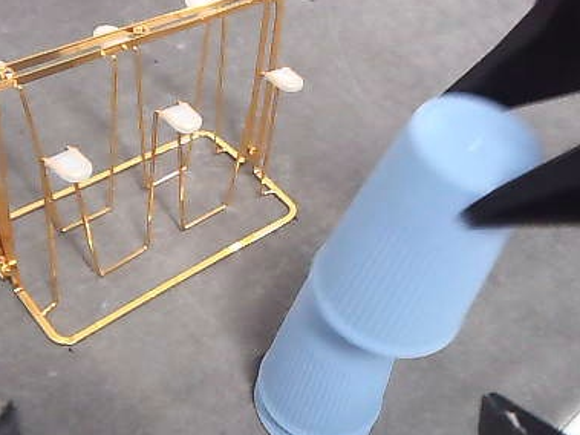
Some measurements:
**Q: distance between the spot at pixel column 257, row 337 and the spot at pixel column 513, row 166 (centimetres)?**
Roughly 27.5 centimeters.

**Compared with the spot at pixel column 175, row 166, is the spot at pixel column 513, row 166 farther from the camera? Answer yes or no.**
No.

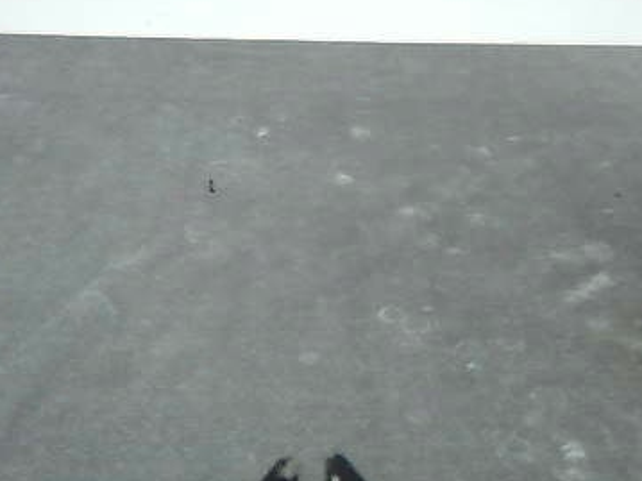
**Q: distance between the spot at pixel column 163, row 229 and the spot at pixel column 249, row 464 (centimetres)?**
Roughly 17.5 centimeters.

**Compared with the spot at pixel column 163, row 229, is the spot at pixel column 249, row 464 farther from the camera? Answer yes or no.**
No.

